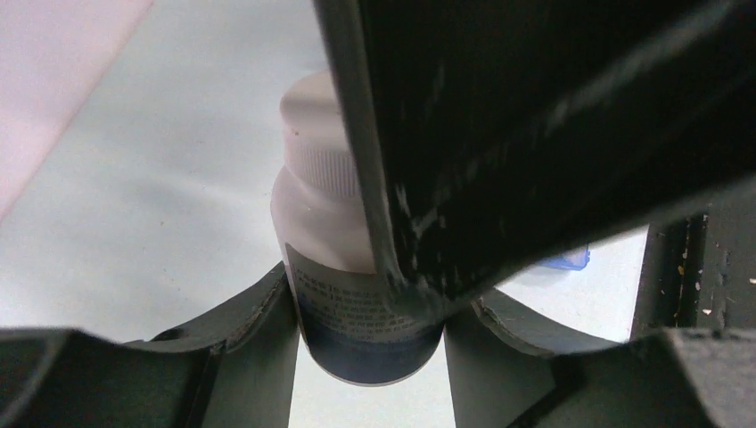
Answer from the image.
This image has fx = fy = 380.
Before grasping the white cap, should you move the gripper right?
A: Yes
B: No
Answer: B
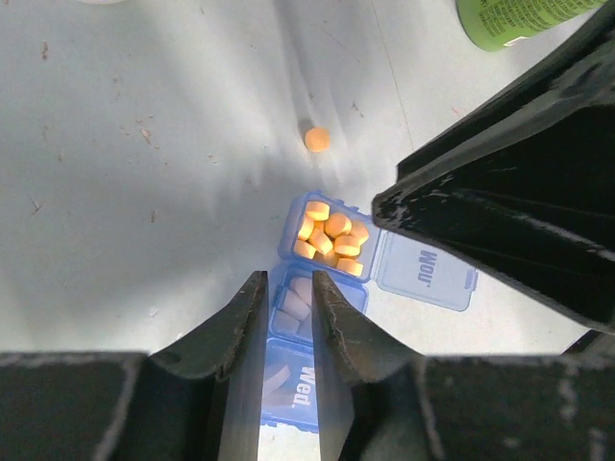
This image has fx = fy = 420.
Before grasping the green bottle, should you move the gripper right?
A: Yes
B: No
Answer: A
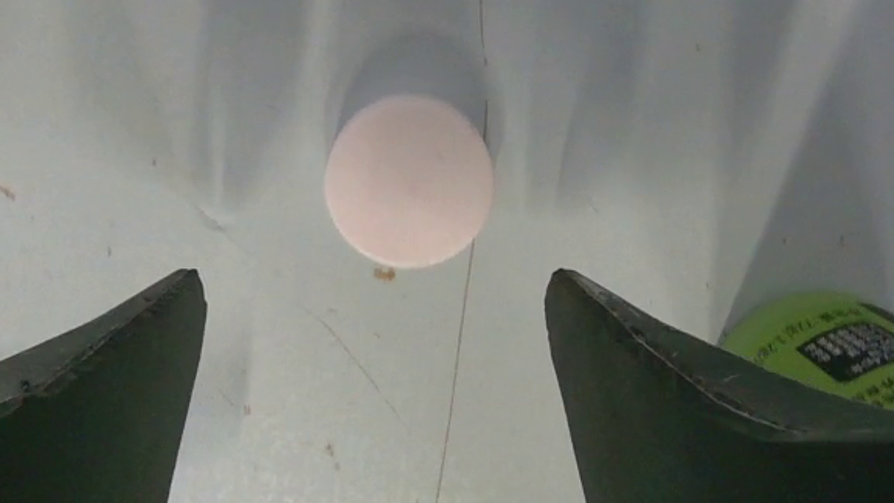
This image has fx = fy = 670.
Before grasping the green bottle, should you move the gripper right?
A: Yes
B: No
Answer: A
